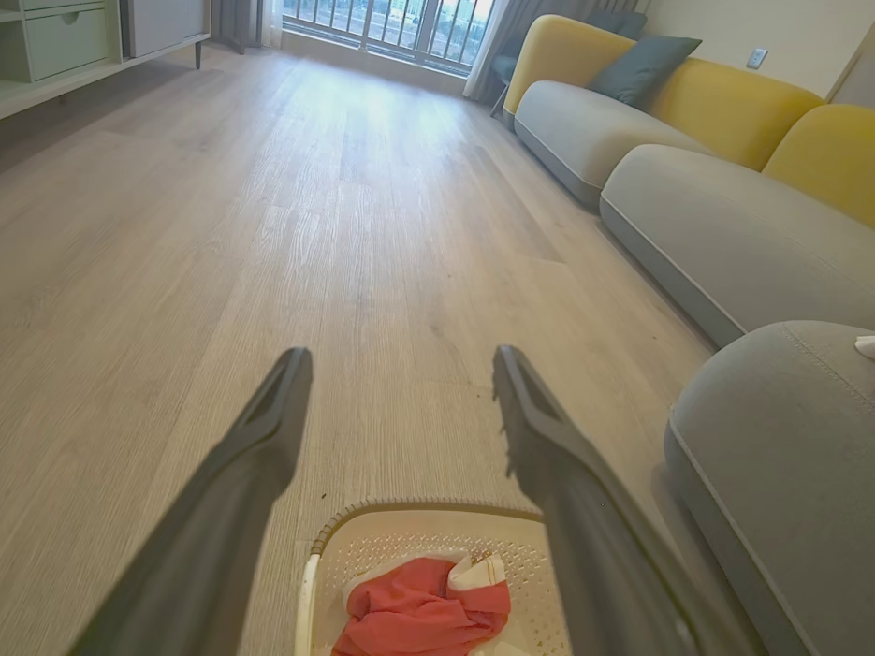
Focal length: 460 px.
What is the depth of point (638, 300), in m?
1.361
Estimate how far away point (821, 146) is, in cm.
159.0
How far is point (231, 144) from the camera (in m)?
1.606
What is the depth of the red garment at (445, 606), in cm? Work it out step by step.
Actual size ≈ 17.0 cm
Edge pixels: (347, 606), (510, 606)
Size in the image = 510 - 347 = 163 px
Depth = focal length * actual size / size in the image = 460 * 17.0 / 163 = 48.0 cm
